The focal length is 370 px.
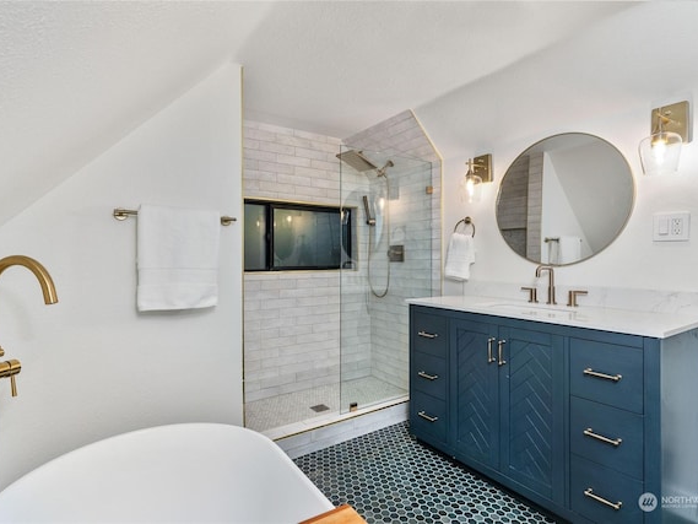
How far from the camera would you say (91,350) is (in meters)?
1.53

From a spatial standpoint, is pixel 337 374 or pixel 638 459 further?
pixel 337 374

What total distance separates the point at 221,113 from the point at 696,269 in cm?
241

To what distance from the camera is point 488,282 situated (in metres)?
2.69

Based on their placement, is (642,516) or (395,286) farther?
(395,286)

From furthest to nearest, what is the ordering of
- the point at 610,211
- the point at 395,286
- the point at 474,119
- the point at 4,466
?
the point at 395,286, the point at 474,119, the point at 610,211, the point at 4,466

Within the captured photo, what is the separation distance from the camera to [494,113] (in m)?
2.42

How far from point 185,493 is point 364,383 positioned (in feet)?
5.77

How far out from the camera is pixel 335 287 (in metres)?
3.37

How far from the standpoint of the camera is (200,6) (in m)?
1.08

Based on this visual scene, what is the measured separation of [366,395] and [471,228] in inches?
58.9

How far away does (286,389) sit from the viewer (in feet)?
10.2

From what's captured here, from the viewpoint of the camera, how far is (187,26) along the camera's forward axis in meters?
1.12

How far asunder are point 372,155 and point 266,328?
5.41 ft

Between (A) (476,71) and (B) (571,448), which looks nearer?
(B) (571,448)

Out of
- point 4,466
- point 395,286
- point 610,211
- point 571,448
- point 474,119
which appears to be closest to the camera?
point 4,466

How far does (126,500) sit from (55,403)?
0.51 m

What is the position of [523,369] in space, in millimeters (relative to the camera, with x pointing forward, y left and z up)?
(1885, -871, -542)

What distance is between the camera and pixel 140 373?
1.63 meters

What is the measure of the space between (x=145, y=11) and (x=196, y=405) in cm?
162

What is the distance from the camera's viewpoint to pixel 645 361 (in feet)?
4.78

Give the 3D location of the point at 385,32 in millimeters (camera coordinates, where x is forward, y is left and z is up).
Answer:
(1764, -172, 1092)

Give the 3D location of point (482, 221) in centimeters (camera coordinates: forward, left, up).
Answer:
(274, -97, 30)
